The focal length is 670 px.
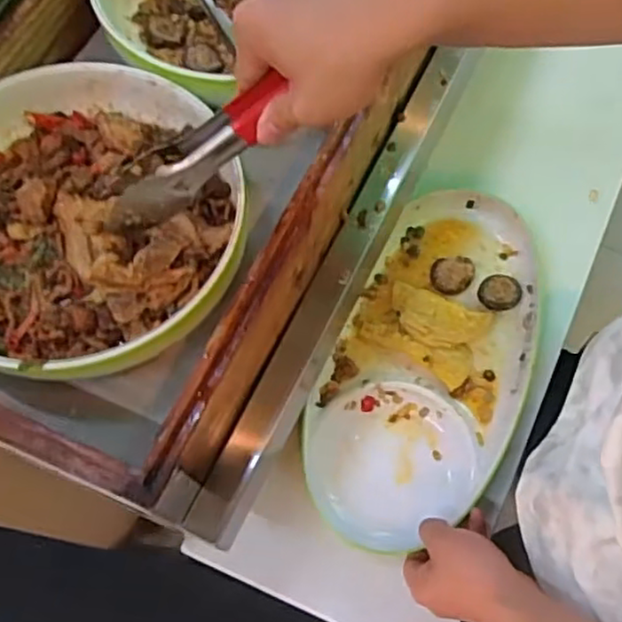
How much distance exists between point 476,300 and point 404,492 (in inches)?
7.95

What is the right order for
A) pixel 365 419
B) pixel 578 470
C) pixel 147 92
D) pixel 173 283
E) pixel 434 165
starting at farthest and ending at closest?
pixel 434 165
pixel 365 419
pixel 147 92
pixel 173 283
pixel 578 470

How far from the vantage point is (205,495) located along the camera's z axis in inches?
19.89

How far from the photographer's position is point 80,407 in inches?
20.10

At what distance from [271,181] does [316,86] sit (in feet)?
0.720

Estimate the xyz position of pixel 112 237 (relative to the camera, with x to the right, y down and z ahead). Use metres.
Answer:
(-0.139, -0.051, 0.499)

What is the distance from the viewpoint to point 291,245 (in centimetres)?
49.2

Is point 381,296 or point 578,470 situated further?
point 381,296

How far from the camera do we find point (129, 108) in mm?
571

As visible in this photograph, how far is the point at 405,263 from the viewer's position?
68.6 cm

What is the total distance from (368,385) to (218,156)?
0.259 meters

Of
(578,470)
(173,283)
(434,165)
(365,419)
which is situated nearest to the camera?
(578,470)

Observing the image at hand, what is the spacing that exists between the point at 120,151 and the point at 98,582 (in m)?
1.064

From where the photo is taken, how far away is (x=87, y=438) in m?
0.499

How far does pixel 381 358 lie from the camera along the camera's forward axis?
63.6 centimetres

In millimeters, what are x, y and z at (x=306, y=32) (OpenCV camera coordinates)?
(-1, -146, 369)

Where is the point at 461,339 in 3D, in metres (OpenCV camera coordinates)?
(0.146, 0.028, 0.636)

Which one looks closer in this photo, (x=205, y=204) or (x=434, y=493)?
(x=205, y=204)

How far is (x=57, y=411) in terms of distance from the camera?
0.511 m

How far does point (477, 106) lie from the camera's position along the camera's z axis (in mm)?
754

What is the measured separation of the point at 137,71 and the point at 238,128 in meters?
0.145

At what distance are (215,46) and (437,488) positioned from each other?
1.429 feet
